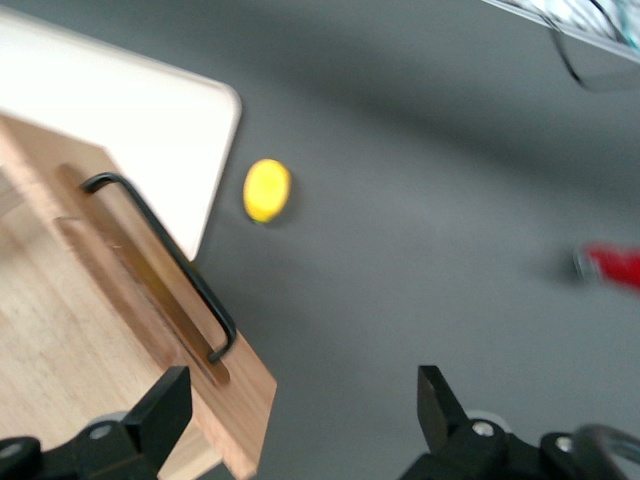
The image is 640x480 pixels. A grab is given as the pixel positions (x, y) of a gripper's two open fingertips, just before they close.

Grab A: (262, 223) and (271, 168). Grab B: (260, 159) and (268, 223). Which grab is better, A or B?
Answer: B

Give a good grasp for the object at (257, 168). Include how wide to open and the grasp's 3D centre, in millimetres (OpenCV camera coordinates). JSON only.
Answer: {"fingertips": [[242, 185], [293, 198]], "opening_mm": 72, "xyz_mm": [-79, -68, 538]}

